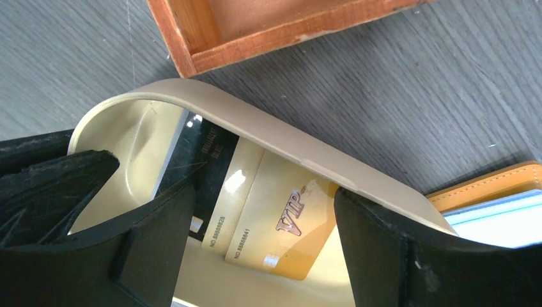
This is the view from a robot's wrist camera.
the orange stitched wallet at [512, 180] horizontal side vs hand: Right.
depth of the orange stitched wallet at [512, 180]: 14 cm.
